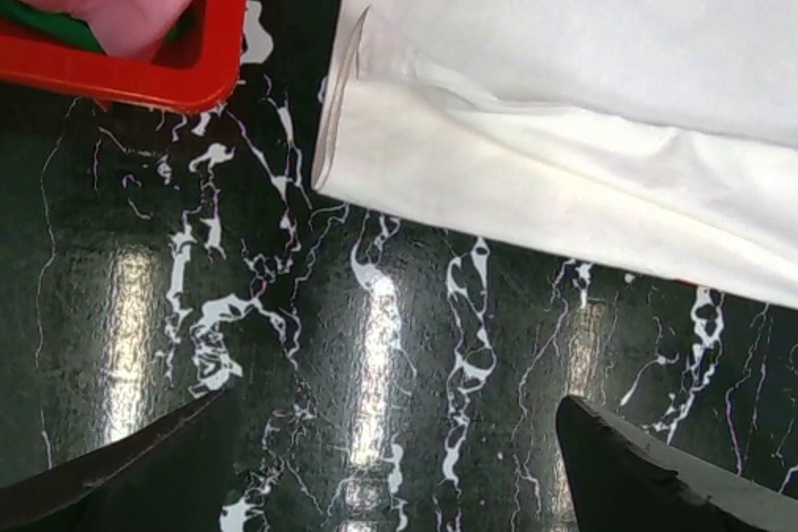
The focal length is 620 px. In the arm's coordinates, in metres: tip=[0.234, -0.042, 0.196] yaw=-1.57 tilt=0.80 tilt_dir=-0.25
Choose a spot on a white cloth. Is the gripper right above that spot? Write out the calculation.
White cloth: at (664, 108)
Going straight down, the gripper lands at: (313, 328)
Offset right in the image ≈ 0.207 m
Offset up in the image ≈ 0.130 m
Image right, in the arm's axes = (cos(yaw), sin(yaw)) = (cos(-1.57), sin(-1.57)) = (0.001, -1.000)
Image up, in the arm's axes = (-sin(yaw), cos(yaw)) = (1.000, 0.001)
Move = offset right × image right + offset up × image up = 0.207 × (0.001, -1.000) + 0.130 × (1.000, 0.001) = (0.130, -0.207) m
New position = tip + move = (0.234, -0.042) + (0.130, -0.207) = (0.364, -0.249) m
Distance to move = √(0.130² + (-0.207)²) = 0.244 m
Lined up (within 0.02 m)? 0.244 ≥ 0.02, so no
